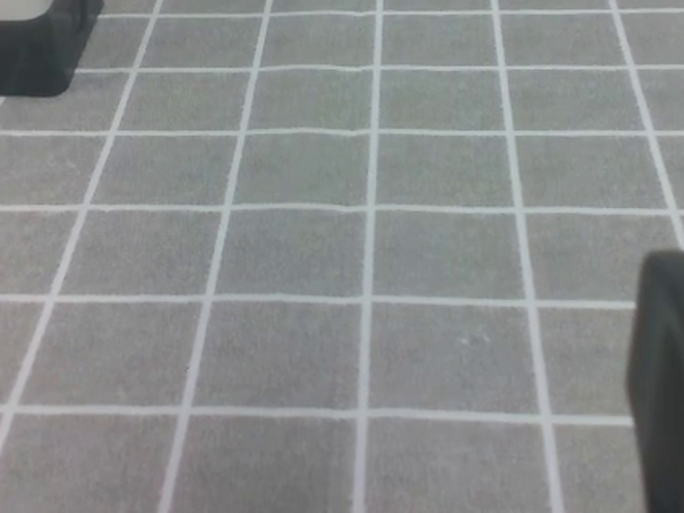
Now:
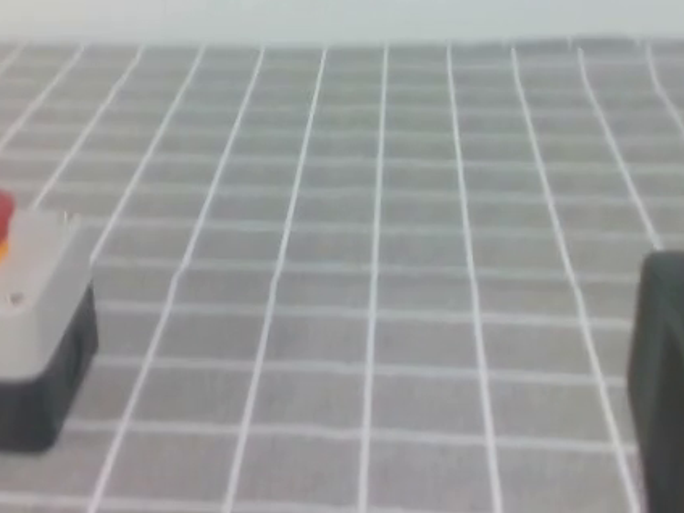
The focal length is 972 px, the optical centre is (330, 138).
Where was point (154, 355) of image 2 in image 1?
[160, 10]
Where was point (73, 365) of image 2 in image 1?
[78, 15]
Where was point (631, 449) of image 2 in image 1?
[644, 68]
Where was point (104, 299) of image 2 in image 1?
out of view
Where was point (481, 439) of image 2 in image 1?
[493, 68]
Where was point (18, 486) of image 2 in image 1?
[35, 124]
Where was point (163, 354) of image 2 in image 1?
[170, 9]
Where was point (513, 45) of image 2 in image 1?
out of view
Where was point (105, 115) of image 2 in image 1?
out of view
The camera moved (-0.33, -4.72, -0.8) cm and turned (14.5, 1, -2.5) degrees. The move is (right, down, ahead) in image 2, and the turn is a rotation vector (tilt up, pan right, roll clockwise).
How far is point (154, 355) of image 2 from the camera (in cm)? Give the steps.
Match in image 1: (160, 10)
Lens distortion: small
Corrected for the turn = (160, 10) rotated by (-14.5, -1, 2.5) degrees = (143, 250)
Shift in y = 250 - 355 = -105 px
Pixels from centre = 250 - 138 = 112 px
Depth = (focal length * move down - pixels from centre * move ahead) / shift = (972 * (-4.72) - 112 * (-0.8)) / (-105) = (-4587.84 - (-89.6)) / (-105) = -4498.24 / (-105) = 42.8 cm
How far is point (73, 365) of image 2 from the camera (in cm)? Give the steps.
Match in image 1: (78, 15)
Lens distortion: small
Corrected for the turn = (78, 15) rotated by (-14.5, -1, 2.5) degrees = (60, 251)
Shift in y = 251 - 365 = -114 px
Pixels from centre = 251 - 138 = 113 px
Depth = (focal length * move down - pixels from centre * move ahead) / shift = (972 * (-4.72) - 113 * (-0.8)) / (-114) = (-4587.84 - (-90.4)) / (-114) = -4497.44 / (-114) = 39.5 cm
